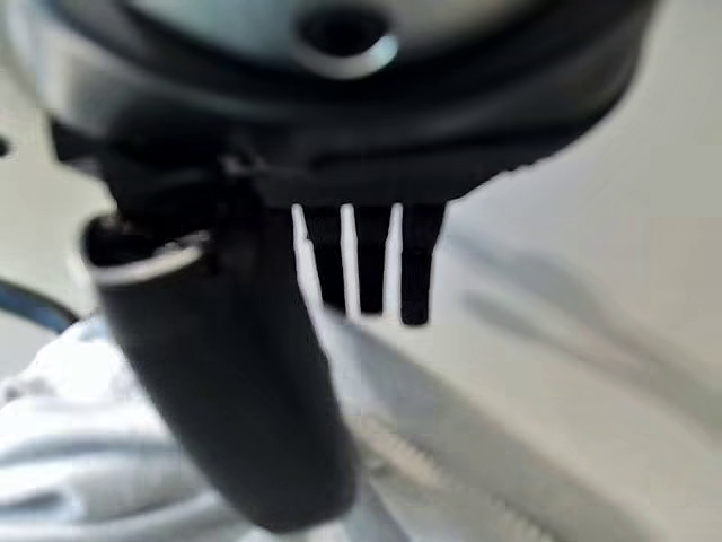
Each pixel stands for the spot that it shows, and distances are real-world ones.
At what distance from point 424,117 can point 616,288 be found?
0.364 meters

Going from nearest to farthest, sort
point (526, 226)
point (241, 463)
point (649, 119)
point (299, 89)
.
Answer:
1. point (299, 89)
2. point (241, 463)
3. point (649, 119)
4. point (526, 226)

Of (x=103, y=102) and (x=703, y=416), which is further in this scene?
(x=703, y=416)

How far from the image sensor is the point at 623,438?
0.360 meters

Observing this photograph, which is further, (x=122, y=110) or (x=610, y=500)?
(x=610, y=500)

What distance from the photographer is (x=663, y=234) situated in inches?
11.50

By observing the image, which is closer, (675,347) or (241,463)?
(241,463)

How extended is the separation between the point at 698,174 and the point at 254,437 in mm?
371

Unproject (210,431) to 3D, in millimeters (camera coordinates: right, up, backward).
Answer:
(-29, -29, -66)

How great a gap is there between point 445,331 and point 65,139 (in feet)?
1.415

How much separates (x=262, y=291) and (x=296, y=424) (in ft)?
0.098

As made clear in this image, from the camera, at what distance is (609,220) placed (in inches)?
12.28

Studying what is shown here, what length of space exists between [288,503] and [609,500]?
472 millimetres

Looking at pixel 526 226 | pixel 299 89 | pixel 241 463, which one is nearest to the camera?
pixel 299 89

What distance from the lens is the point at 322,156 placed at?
2.14 inches

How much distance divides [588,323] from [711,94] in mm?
210

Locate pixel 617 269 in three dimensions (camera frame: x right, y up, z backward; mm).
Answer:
(241, 12, -319)

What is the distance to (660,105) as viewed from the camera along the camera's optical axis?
0.882 feet

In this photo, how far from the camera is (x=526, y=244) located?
1.176 ft

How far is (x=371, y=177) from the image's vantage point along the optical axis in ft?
0.199

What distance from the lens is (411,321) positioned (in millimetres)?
170

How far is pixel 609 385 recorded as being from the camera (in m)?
0.353

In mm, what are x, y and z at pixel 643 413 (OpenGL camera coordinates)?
(286, -132, -342)
